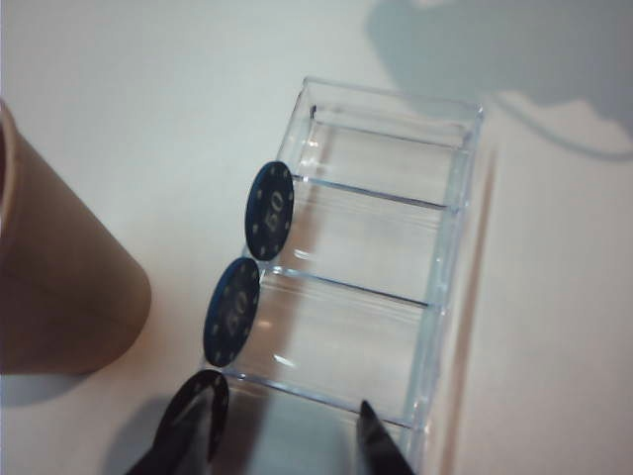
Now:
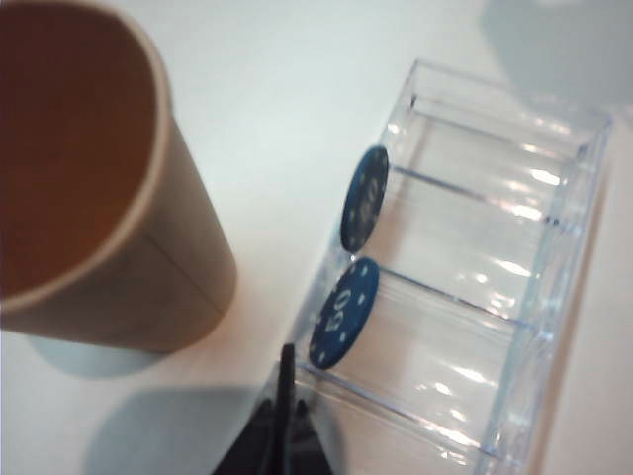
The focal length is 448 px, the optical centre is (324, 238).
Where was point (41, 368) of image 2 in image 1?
out of view
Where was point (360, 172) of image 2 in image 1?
[256, 189]
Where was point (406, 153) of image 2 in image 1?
[313, 161]
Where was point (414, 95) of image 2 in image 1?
[313, 106]
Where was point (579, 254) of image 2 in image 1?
[473, 234]
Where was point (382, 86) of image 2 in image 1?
[285, 101]
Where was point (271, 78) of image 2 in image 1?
[180, 104]
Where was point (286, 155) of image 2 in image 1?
[201, 176]
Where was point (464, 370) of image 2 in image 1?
[380, 353]
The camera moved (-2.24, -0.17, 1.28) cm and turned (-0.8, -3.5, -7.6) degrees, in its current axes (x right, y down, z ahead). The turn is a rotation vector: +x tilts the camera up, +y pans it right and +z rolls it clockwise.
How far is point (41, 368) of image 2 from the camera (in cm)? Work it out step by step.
In image 1: out of view, so can't triangulate
Depth ≈ 16.4 cm
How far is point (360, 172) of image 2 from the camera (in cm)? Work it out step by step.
In image 1: (256, 189)
Lens distortion: small
Without the rotation = (256, 189) rotated by (0.8, 3.5, 7.6) degrees = (291, 176)
Shift in x = 291 − 360 = -69 px
Pixels from centre = 291 − 324 = -33 px
Depth = (focal length × move right − pixels from centre × move ahead) / shift = (448 × (-2.24) − (-33) × 1.28) / (-69) = (-1003.52 − (-42.24)) / (-69) = -961.28 / (-69) = 13.9 cm
